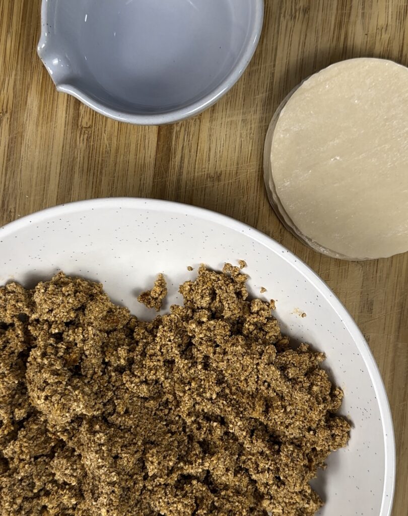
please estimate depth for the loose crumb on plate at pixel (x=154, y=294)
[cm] 31.0
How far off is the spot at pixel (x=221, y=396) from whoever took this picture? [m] 0.293
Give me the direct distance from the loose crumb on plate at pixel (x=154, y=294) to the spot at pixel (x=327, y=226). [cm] 8.7
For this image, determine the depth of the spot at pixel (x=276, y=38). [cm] 31.6
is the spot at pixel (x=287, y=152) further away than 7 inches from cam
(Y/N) Y
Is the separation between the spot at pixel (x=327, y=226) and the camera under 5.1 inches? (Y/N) N
